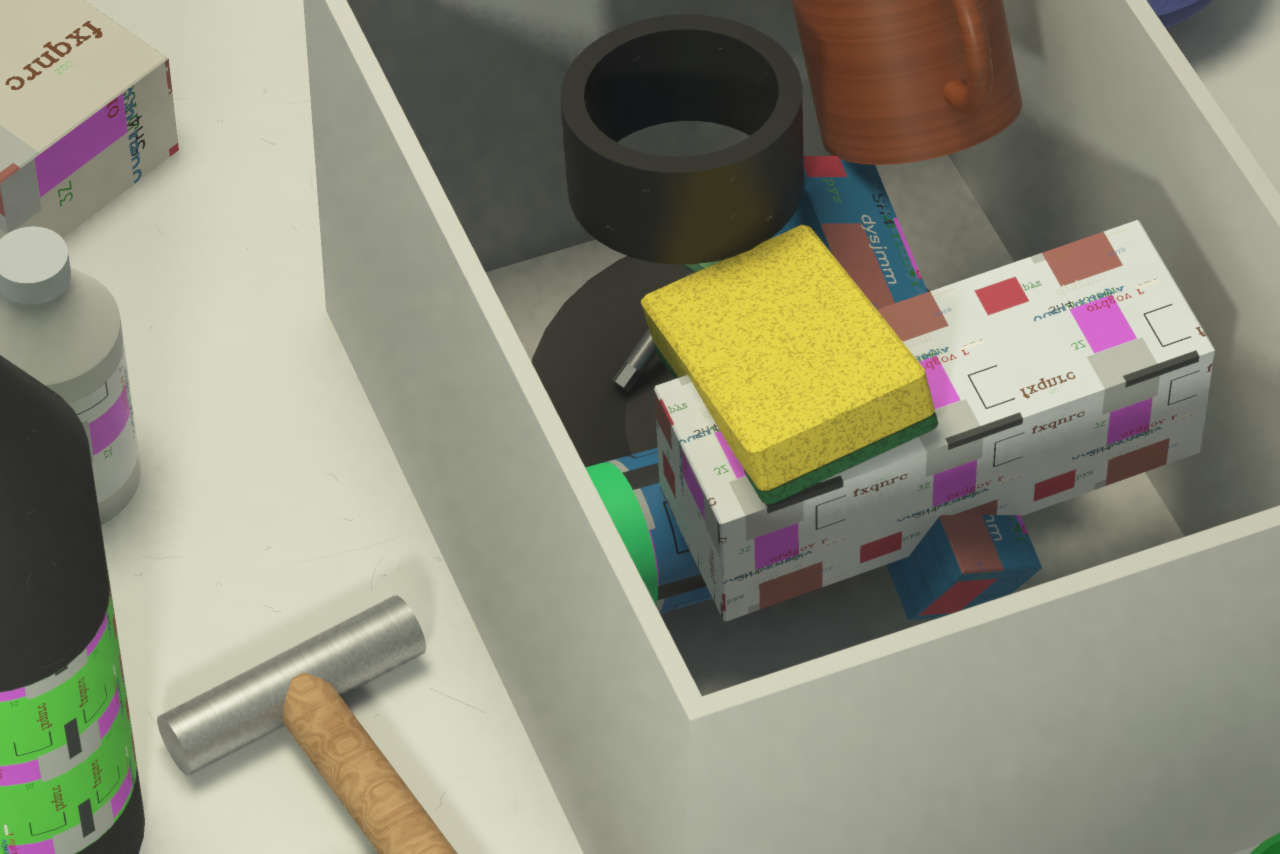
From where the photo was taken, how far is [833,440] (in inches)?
58.54

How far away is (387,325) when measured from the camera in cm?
164.2

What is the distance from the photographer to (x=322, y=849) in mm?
1583

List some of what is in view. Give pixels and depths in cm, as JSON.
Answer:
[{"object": "hammer", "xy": [319, 721], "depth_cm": 159.1}]

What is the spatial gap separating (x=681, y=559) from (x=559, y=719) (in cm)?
8.3

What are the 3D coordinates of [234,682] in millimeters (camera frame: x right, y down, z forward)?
(-162, 102, 1602)

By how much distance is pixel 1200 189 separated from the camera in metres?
1.561

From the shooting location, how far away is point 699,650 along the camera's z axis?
5.388 ft

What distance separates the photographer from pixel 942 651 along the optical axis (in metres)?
1.387

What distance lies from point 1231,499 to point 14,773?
0.502m

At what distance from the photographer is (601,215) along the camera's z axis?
1.561 metres

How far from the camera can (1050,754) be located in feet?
4.825

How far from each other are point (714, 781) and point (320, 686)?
0.261m

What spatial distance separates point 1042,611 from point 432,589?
0.352 m

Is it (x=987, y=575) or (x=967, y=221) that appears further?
(x=967, y=221)

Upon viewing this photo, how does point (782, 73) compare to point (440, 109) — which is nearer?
point (782, 73)

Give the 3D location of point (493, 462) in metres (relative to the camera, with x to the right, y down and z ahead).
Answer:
(-0.056, 0.014, 1.528)

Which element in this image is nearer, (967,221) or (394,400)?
(394,400)
